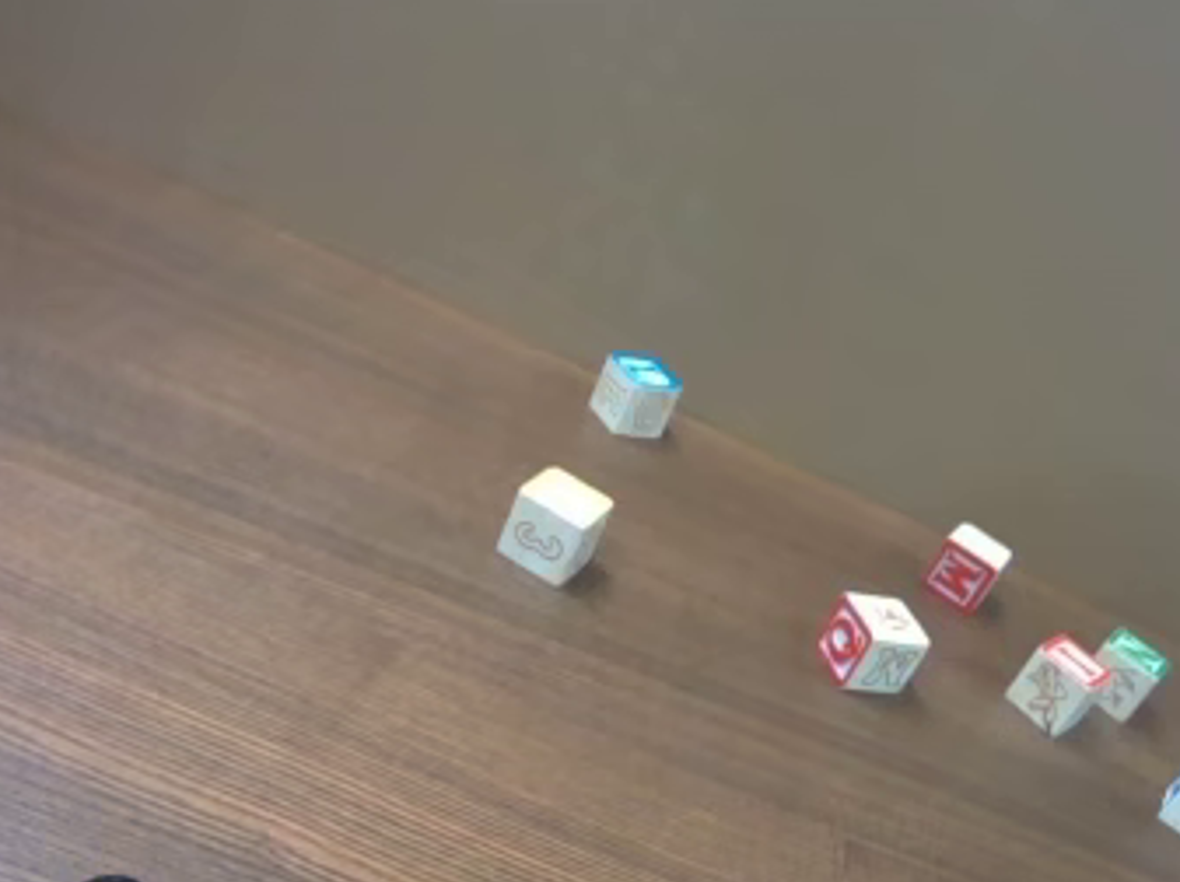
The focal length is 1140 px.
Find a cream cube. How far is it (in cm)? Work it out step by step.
Position in the image: (558, 516)
Endpoints: (529, 573), (576, 479)
Apparent span = √((576 − 529)² + (573 − 479)²) = 105 px
Physical span ≈ 4.1 cm
Distance = focal length × physical span / apparent span = 1140 × 4.1 / 105 = 44.5 cm
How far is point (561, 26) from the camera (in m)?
0.549
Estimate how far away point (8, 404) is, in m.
0.394
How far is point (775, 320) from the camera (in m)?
0.606
